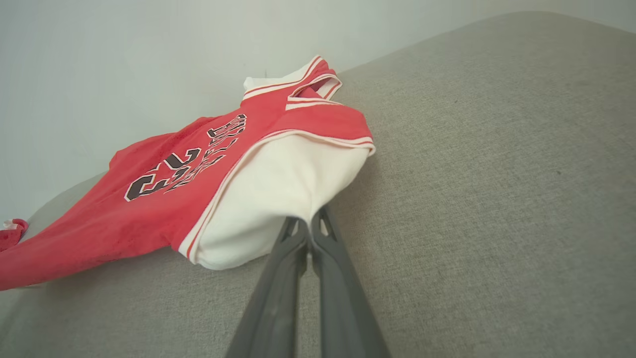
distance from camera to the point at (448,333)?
11.8 centimetres, roughly.
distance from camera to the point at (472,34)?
30.5 centimetres, roughly.
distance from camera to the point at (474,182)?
15.9 centimetres, roughly.
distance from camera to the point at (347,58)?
50.3 centimetres, roughly.
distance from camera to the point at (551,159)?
15.2 centimetres, roughly.
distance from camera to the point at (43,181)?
69.6 centimetres, roughly.
